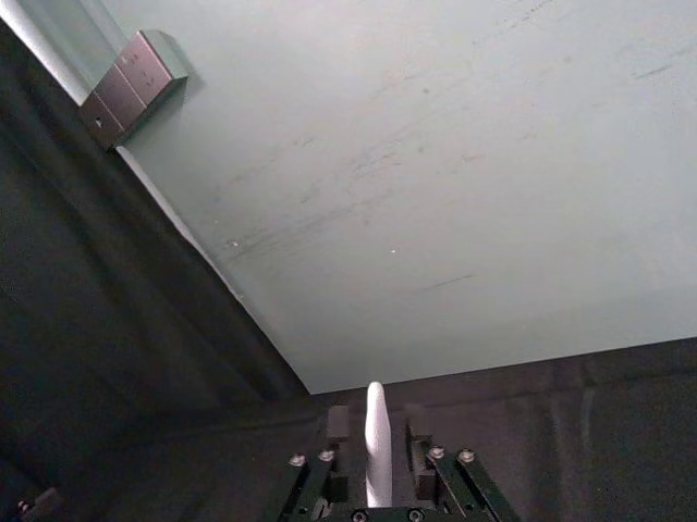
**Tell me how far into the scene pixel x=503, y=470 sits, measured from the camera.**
32.9 centimeters

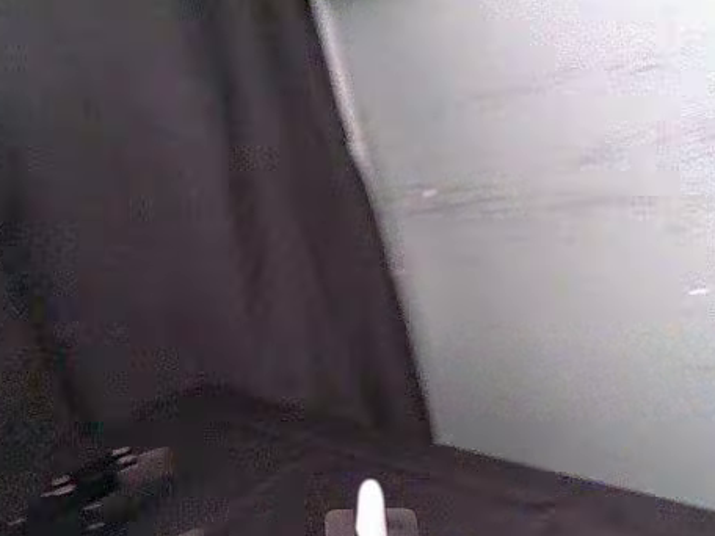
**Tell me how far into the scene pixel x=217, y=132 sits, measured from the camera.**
84.0 centimeters

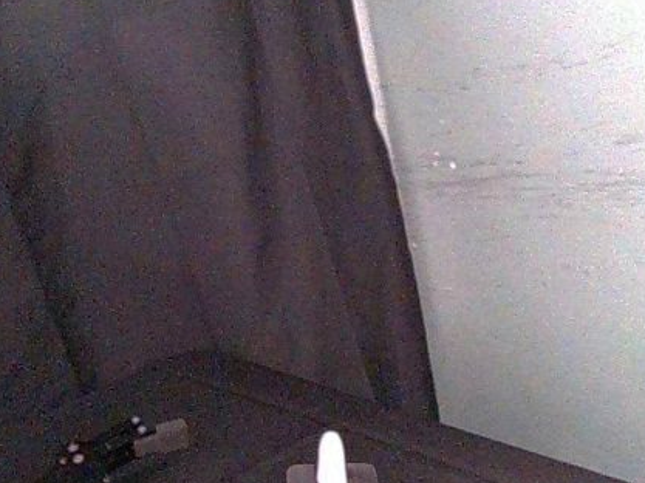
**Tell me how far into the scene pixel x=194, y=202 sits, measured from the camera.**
81.5 centimeters

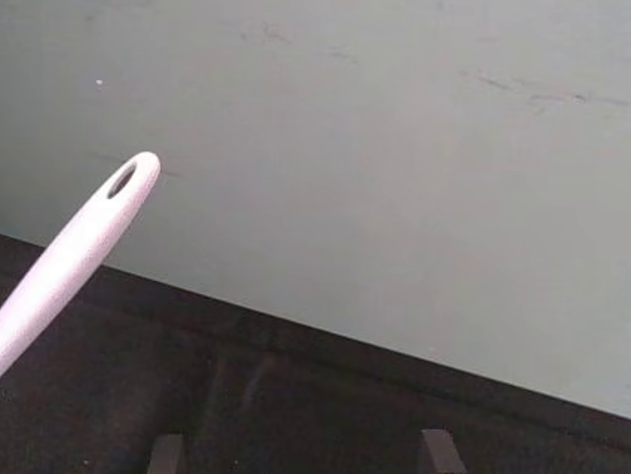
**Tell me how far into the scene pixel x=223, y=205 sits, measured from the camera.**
72.2 centimeters

